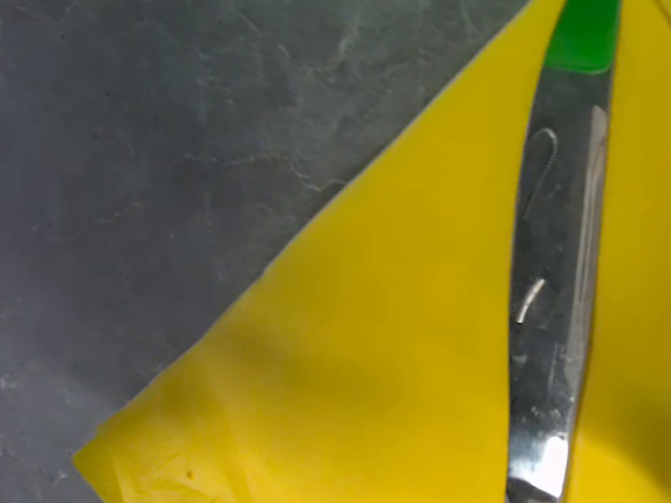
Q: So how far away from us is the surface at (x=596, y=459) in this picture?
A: ~11.0 centimetres
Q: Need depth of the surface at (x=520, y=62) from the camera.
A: ~11.0 centimetres
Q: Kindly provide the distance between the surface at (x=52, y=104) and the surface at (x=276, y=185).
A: ~9.6 centimetres
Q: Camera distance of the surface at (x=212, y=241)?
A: ~18.5 centimetres
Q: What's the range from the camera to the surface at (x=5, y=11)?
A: ~23.5 centimetres
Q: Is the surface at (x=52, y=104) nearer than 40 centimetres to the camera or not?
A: Yes
